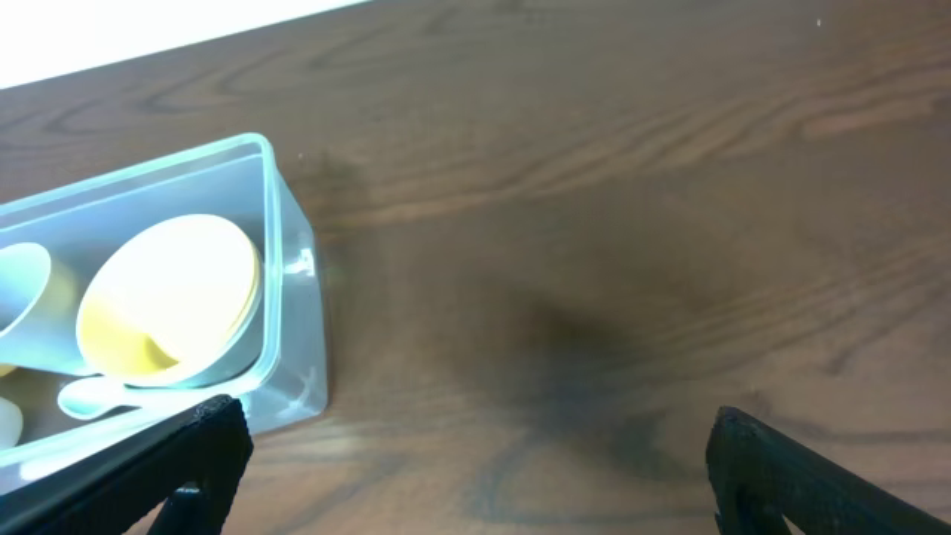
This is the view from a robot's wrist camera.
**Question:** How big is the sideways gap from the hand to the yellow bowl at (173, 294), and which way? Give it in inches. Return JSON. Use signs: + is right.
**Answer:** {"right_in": -8.3}

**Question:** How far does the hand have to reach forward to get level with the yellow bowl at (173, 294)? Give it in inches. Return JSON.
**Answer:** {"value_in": 8.8}

